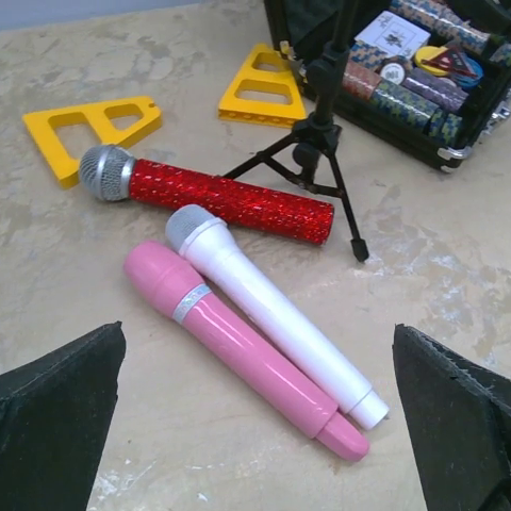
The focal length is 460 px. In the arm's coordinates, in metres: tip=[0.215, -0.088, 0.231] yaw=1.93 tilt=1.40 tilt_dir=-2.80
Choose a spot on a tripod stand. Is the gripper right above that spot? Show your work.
Tripod stand: pixel (314, 133)
Where the gripper would land: (238, 452)
Gap right in the image ≈ 0.049 m
Gap up in the image ≈ 0.233 m
Image right, in the arm's axes = (cos(yaw), sin(yaw)) = (cos(1.93), sin(1.93)) = (-0.352, 0.936)
Image up, in the arm's axes = (-sin(yaw), cos(yaw)) = (-0.936, -0.352)
Move = gap right × image right + gap up × image up = 0.049 × (-0.352, 0.936) + 0.233 × (-0.936, -0.352) = (-0.235, -0.036) m
New position = tip + move = (0.215, -0.088) + (-0.235, -0.036) = (-0.020, -0.124) m
Distance to move = √((-0.235)² + (-0.036)²) = 0.238 m
Lined up (within 0.02 m)? 0.238 ≥ 0.02, so no
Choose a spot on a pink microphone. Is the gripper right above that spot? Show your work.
Pink microphone: pixel (164, 277)
Where the gripper would land: (238, 452)
Gap right in the image ≈ -0.064 m
Gap up in the image ≈ 0.118 m
Image right, in the arm's axes = (cos(yaw), sin(yaw)) = (cos(1.93), sin(1.93)) = (-0.352, 0.936)
Image up, in the arm's axes = (-sin(yaw), cos(yaw)) = (-0.936, -0.352)
Move = gap right × image right + gap up × image up = -0.064 × (-0.352, 0.936) + 0.118 × (-0.936, -0.352) = (-0.088, -0.101) m
New position = tip + move = (0.215, -0.088) + (-0.088, -0.101) = (0.127, -0.189) m
Distance to move = √((-0.088)² + (-0.101)²) = 0.134 m
Lined up (within 0.02 m)? 0.134 ≥ 0.02, so no
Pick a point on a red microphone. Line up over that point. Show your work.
Red microphone: pixel (120, 176)
Where the gripper would land: (238, 452)
Gap right in the image ≈ -0.115 m
Gap up in the image ≈ 0.215 m
Image right, in the arm's axes = (cos(yaw), sin(yaw)) = (cos(1.93), sin(1.93)) = (-0.352, 0.936)
Image up, in the arm's axes = (-sin(yaw), cos(yaw)) = (-0.936, -0.352)
Move = gap right × image right + gap up × image up = -0.115 × (-0.352, 0.936) + 0.215 × (-0.936, -0.352) = (-0.161, -0.183) m
New position = tip + move = (0.215, -0.088) + (-0.161, -0.183) = (0.054, -0.271) m
Distance to move = √((-0.161)² + (-0.183)²) = 0.244 m
Lined up before the move (within 0.02 m)? 0.244 ≥ 0.02, so no
